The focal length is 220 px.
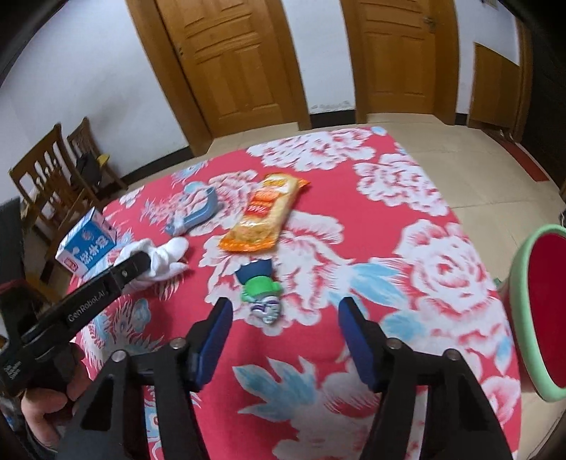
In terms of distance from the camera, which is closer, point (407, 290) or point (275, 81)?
point (407, 290)

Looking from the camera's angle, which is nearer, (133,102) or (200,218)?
(200,218)

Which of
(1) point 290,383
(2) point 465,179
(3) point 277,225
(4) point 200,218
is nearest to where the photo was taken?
(1) point 290,383

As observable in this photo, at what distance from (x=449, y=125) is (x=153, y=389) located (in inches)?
89.24

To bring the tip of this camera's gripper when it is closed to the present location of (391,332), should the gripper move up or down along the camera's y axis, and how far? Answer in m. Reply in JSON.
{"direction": "down", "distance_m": 0.022}

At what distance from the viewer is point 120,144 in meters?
1.398

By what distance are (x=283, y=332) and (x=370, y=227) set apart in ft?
0.375

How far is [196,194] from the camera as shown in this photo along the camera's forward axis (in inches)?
10.83

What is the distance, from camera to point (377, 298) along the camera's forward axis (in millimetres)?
142

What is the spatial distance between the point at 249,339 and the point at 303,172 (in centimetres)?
19.3

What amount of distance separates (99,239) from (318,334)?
1.069ft

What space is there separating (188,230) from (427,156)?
1.411m

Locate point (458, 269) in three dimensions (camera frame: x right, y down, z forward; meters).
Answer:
(0.143, 0.019, 0.134)

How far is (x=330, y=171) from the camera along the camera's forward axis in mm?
239

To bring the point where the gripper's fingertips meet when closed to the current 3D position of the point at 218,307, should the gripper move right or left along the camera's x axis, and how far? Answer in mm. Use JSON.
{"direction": "left", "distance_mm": 33}

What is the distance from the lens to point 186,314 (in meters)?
0.170

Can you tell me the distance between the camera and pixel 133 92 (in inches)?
41.33

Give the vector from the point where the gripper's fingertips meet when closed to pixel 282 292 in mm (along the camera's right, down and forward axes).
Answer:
(-2, -1, 33)

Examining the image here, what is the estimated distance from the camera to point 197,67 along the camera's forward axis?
1197 mm

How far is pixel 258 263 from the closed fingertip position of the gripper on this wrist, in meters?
0.044

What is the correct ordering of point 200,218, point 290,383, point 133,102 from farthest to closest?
point 133,102 > point 200,218 > point 290,383

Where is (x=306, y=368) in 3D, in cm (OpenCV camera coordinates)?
(1.5, 8.0, 12.6)

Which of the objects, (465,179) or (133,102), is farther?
(133,102)

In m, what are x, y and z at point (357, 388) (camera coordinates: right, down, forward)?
(0.047, 0.089, 0.110)

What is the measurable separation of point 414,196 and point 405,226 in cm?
4.7

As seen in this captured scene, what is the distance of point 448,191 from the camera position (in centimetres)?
87.0

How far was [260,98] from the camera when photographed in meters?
1.452
